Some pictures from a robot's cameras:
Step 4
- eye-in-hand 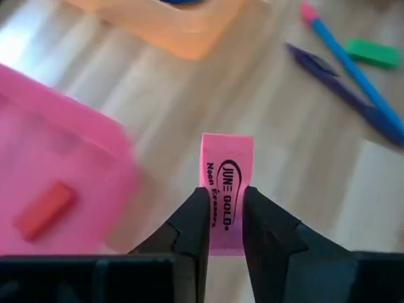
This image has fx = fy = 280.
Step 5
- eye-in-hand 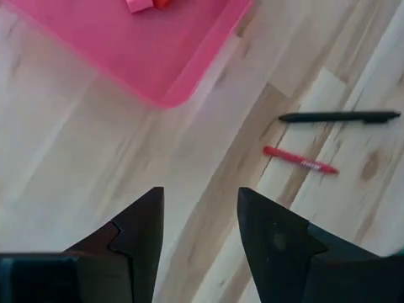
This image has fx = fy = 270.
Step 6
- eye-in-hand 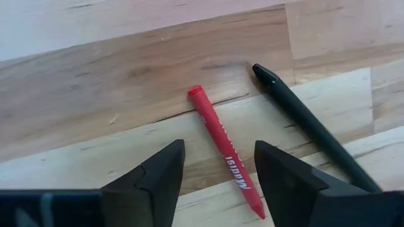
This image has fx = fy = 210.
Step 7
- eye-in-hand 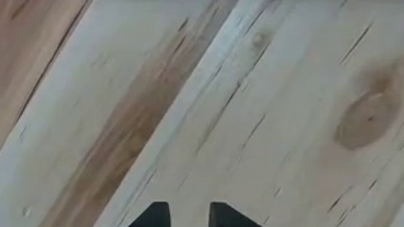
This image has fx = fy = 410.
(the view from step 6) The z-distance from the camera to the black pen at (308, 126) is 104 mm.
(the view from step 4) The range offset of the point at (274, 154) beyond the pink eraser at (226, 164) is 130 mm.
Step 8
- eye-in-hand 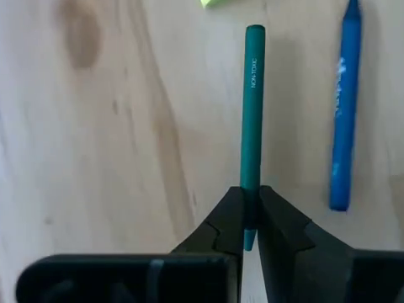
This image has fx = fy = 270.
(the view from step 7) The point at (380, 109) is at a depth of 164 mm.
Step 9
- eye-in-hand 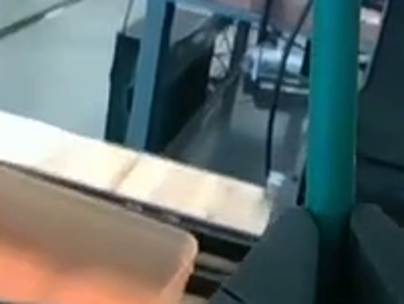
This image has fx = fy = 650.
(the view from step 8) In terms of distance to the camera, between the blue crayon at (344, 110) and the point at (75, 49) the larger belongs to the point at (75, 49).
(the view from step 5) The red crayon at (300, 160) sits 278 mm from the camera.
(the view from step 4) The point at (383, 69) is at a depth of 257 mm.
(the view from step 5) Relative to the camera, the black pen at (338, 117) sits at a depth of 290 mm.
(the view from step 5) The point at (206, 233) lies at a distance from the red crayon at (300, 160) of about 118 mm.
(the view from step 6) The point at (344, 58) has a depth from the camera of 104 mm.
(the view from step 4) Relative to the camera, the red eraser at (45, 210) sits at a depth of 215 mm.
